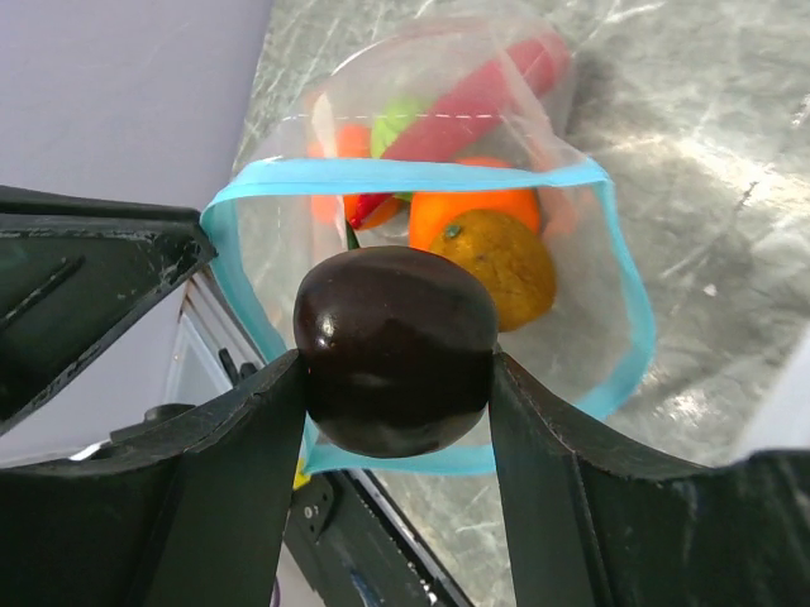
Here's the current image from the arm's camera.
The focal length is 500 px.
1. width of the dark round fruit located at (395, 325), in inches? Format: JSON
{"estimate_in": 2.1}
2. Which is closest to the camera between the dark round fruit located at (395, 325) and the red chili located at (462, 114)? Format: JSON
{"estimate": "dark round fruit"}
